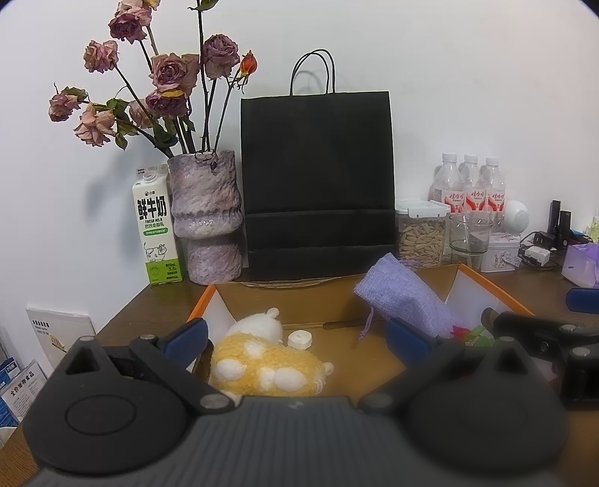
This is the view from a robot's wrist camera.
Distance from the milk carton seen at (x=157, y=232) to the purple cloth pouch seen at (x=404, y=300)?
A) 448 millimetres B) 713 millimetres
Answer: A
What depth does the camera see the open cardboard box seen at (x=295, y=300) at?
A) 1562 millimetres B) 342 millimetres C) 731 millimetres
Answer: B
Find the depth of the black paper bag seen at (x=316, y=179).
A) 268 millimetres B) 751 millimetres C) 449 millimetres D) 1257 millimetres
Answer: C
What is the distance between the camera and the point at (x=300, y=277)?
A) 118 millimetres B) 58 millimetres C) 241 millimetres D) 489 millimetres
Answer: D
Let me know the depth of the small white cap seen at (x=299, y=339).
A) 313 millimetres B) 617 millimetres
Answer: A
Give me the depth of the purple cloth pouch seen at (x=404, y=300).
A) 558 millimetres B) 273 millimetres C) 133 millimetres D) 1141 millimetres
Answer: B
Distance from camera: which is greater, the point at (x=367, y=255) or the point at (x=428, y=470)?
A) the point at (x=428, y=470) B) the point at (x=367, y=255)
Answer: B
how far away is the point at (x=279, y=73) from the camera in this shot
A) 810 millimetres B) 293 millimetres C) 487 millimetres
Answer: C
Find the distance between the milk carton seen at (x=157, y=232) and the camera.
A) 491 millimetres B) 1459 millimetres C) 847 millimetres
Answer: A
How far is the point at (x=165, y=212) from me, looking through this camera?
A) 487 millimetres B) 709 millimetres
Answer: A
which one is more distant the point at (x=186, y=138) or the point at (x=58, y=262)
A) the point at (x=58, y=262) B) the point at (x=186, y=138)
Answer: A
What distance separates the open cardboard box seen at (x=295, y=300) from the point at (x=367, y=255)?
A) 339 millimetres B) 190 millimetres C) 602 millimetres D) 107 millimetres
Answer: B
